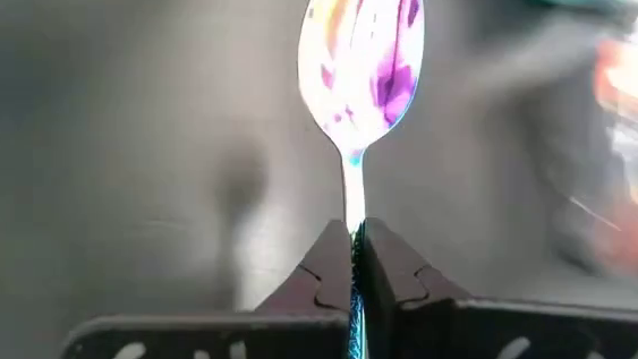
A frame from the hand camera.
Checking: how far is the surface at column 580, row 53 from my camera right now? The camera is 34.7 centimeters from the surface at column 580, row 53.
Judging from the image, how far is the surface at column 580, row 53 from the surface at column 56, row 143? I get 42.2 centimeters.
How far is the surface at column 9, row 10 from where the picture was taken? Maybe 17.2 centimeters.
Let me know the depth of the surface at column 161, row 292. That's 16.6 centimeters.
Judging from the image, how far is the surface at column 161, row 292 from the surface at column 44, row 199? Straight line: 6.5 centimeters.
